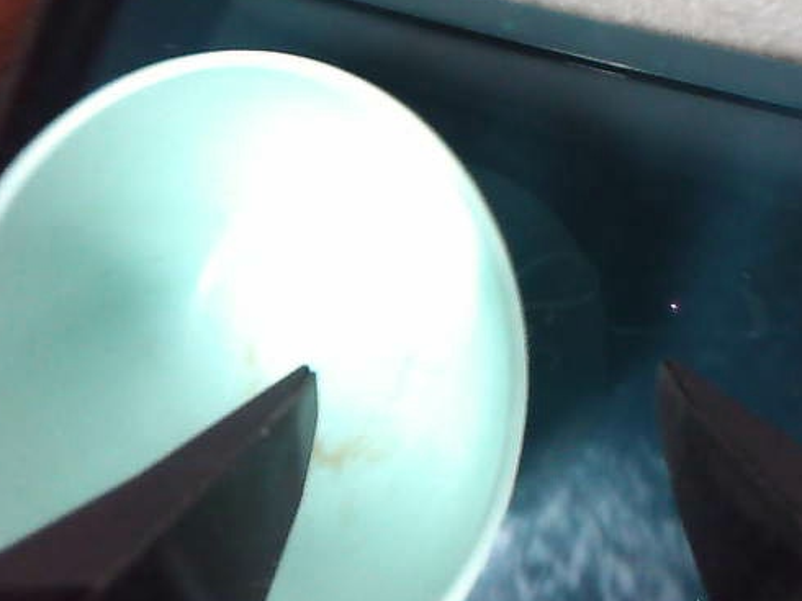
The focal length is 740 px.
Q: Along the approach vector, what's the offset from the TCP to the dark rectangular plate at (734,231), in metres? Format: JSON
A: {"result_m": 0.052}
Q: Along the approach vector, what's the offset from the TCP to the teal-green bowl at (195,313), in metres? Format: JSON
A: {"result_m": 0.062}
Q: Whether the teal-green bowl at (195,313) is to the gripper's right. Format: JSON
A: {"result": false}
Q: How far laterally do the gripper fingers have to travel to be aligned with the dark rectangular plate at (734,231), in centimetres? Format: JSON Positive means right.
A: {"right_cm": 5.6}
